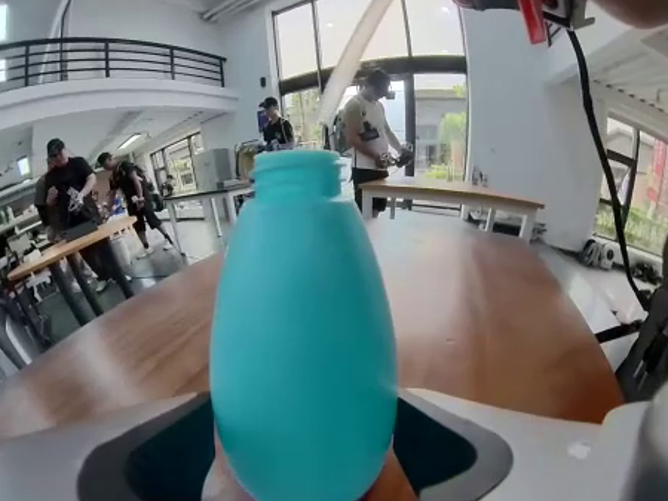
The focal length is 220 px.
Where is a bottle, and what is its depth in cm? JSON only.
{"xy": [303, 392], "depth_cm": 7.4}
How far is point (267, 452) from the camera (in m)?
0.08
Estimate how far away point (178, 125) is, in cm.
447.5
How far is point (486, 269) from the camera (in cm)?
27.9
